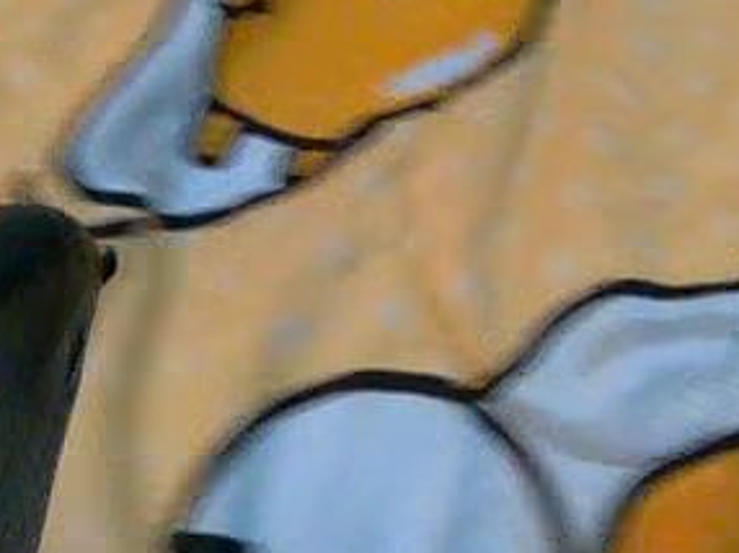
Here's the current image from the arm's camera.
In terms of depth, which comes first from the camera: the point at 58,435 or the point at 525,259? the point at 58,435
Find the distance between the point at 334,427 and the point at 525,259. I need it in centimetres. 7.6 cm
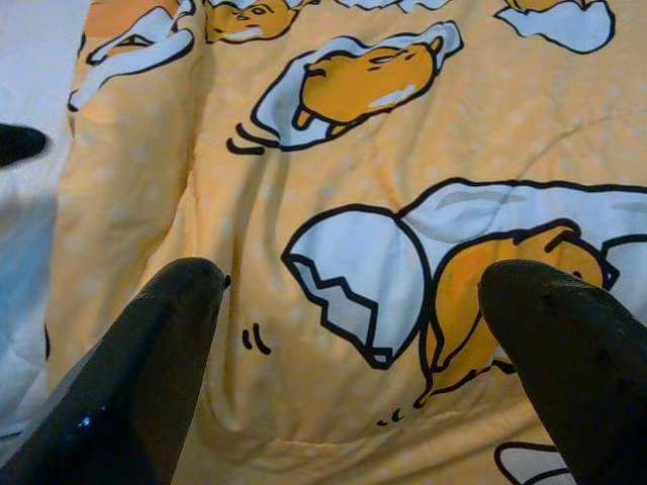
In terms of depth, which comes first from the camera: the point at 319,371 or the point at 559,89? the point at 319,371
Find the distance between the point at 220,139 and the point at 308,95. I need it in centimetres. 9.1 cm
